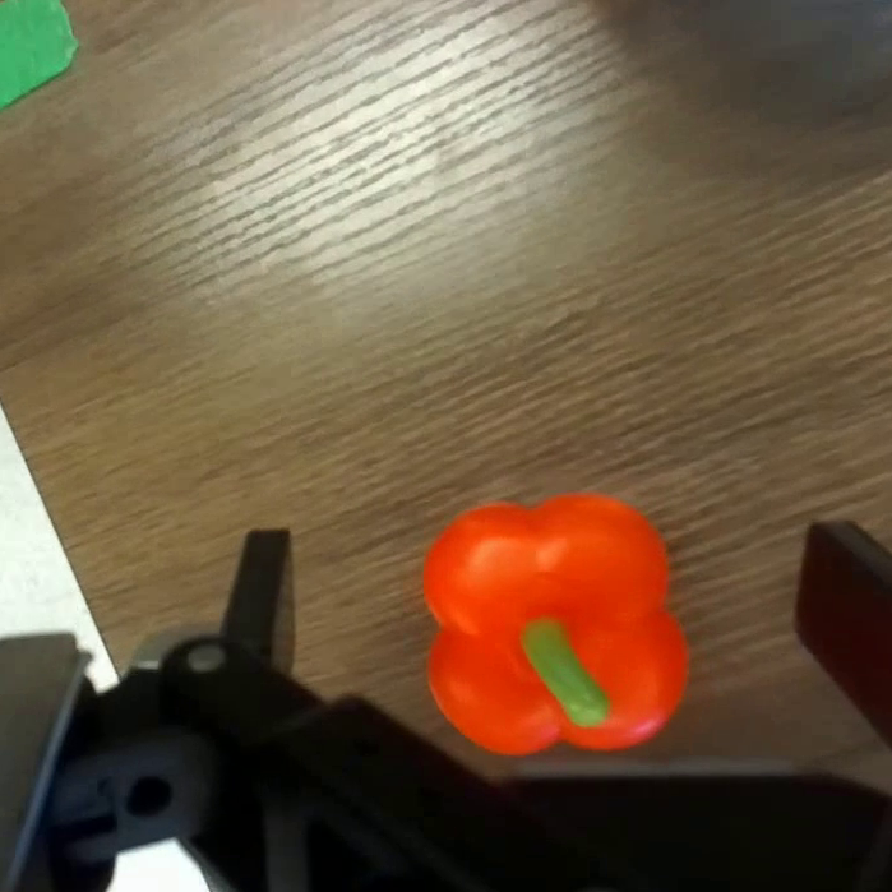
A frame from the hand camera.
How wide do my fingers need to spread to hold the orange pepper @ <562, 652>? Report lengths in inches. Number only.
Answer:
1.8
